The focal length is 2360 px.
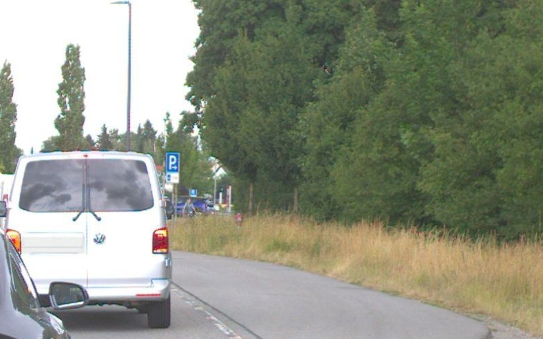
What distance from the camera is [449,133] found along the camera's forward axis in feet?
186

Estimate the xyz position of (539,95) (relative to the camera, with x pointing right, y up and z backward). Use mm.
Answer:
(6026, 1652, -53522)

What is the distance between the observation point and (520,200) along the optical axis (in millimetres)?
54399

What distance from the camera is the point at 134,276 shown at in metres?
25.2

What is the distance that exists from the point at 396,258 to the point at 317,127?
27.2 m

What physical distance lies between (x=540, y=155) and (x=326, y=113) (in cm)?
2287

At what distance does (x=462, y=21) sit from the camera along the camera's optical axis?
2336 inches

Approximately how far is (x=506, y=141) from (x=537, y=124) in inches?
213

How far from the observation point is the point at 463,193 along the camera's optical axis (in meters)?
57.3

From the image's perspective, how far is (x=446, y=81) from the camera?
193 ft

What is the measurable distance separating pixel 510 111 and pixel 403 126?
18.4 ft

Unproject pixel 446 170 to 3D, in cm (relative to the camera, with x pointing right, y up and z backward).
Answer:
(424, -3, -5754)

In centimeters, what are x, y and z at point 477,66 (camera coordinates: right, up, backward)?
(506, 251, -5839)

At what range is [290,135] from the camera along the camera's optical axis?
261 feet

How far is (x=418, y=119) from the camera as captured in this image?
6059 cm

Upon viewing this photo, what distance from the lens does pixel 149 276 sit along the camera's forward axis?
82.7 feet

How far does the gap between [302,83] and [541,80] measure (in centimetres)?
2960

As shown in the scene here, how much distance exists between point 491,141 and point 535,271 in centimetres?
2188
